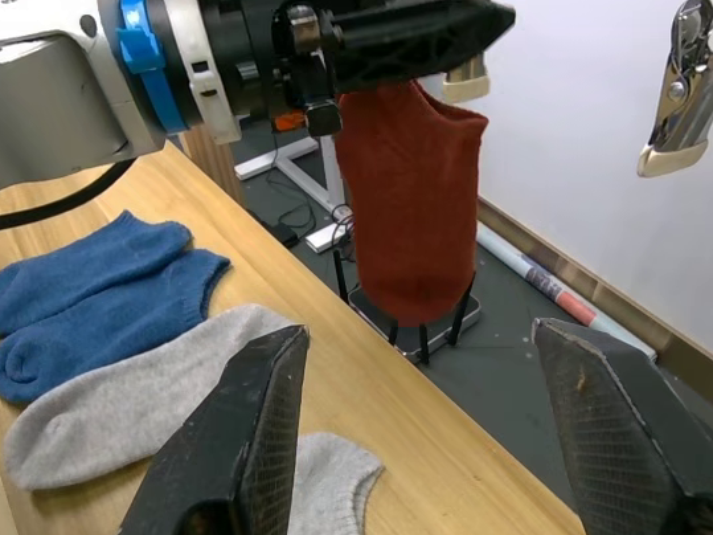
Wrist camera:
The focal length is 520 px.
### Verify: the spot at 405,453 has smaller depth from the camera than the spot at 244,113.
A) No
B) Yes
A

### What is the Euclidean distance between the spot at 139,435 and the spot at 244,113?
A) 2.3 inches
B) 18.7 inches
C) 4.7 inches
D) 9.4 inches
D

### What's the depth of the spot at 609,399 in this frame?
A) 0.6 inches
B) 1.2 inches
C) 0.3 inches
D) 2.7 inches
D

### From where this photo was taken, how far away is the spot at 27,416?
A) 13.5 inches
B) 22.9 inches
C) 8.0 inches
A

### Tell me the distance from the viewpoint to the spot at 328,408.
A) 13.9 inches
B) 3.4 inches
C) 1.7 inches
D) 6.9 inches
A

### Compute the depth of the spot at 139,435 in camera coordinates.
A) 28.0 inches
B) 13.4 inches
B

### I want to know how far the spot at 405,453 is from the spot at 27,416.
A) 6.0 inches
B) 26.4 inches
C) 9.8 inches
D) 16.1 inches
C

